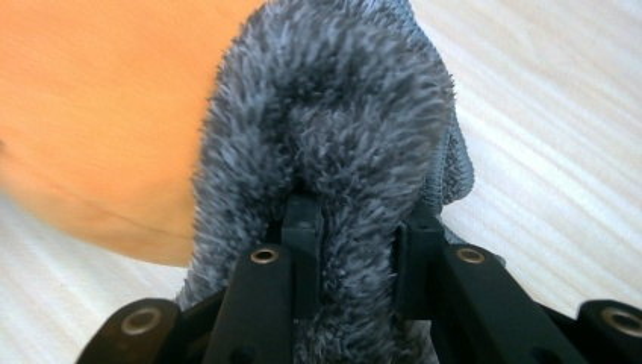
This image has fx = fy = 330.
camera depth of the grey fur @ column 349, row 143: 7.9cm
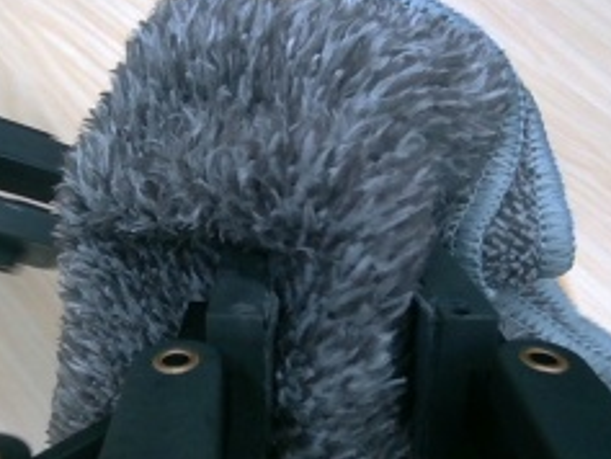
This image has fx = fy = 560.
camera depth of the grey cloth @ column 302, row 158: 8.0cm
